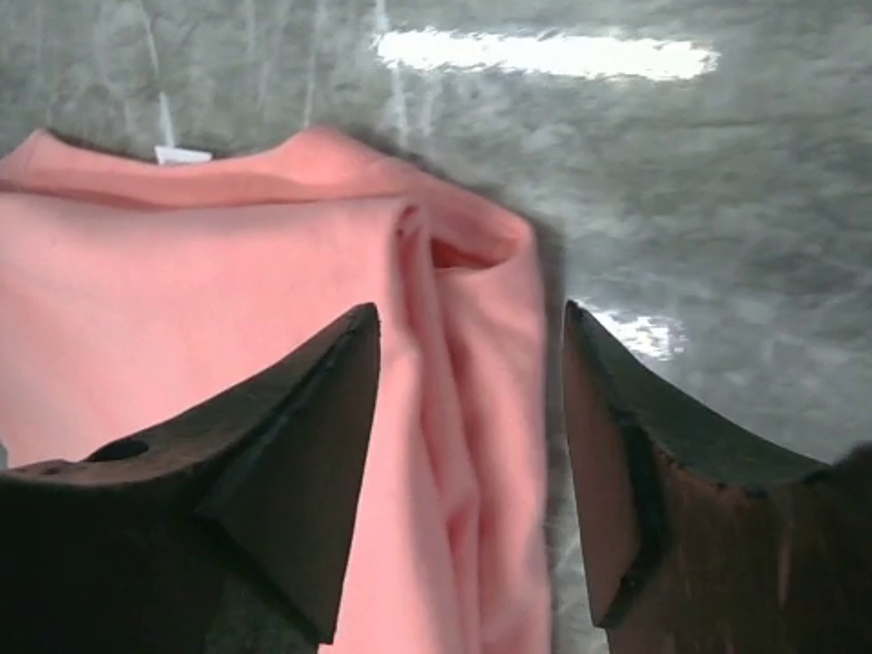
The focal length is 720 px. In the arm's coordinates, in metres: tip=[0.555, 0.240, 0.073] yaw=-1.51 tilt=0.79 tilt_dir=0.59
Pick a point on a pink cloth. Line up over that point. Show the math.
Pink cloth: at (109, 290)
Where the gripper would land: (560, 265)
Offset right in the image ≈ -0.138 m
Offset up in the image ≈ -0.017 m
Image right, in the arm's axes = (cos(yaw), sin(yaw)) = (cos(-1.51), sin(-1.51)) = (0.061, -0.998)
Image up, in the arm's axes = (-sin(yaw), cos(yaw)) = (0.998, 0.061)
Move = offset right * image right + offset up * image up = -0.138 * (0.061, -0.998) + (-0.017) * (0.998, 0.061) = (-0.025, 0.137) m
New position = tip + move = (0.555, 0.240) + (-0.025, 0.137) = (0.530, 0.377) m
Length of the move = sqrt((-0.025)^2 + 0.137^2) = 0.139 m
Lined up to begin with (within 0.02 m)? 0.139 >= 0.02, so no
